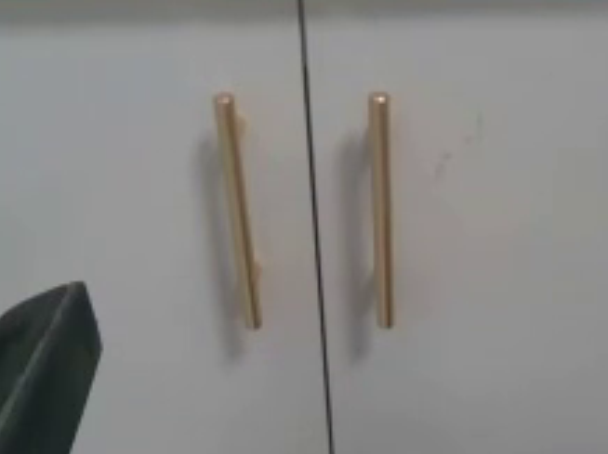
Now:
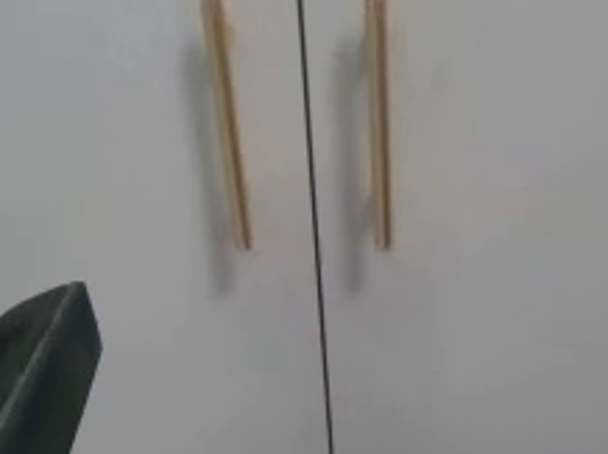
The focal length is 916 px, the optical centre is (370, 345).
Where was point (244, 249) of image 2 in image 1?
[252, 327]
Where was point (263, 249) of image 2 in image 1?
[270, 326]
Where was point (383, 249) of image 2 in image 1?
[385, 326]
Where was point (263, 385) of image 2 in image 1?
[271, 443]
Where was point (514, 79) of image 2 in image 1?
[509, 169]
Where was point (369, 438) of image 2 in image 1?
out of view
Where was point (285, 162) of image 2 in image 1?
[293, 244]
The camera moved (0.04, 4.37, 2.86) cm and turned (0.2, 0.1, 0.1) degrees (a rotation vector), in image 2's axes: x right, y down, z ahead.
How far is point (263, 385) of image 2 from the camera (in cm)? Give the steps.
Same point in image 1: (271, 443)
Lens distortion: small
Corrected for the turn = (271, 443) rotated by (-0.2, -0.1, -0.1) degrees = (270, 446)
Disparity in y = 446 - 385 = 61 px
Pixels from centre = 446 - 345 = 101 px
Depth = (focal length * move down - pixels from centre * move ahead) / disparity = (916 * 4.37 - 101 * 2.86) / 61 = (4002.92 - 288.86) / 61 = 3714.06 / 61 = 60.9 cm
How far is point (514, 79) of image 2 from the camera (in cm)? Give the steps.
Same point in image 1: (509, 169)
Lens distortion: small
Corrected for the turn = (509, 169) rotated by (-0.2, -0.1, -0.1) degrees = (507, 172)
Disparity in y = 172 - 79 = 93 px
Pixels from centre = 172 - 345 = -173 px
Depth = (focal length * move down - pixels from centre * move ahead) / disparity = (916 * 4.37 - (-173) * 2.86) / 93 = (4002.92 - (-494.78)) / 93 = 4497.7 / 93 = 48.4 cm
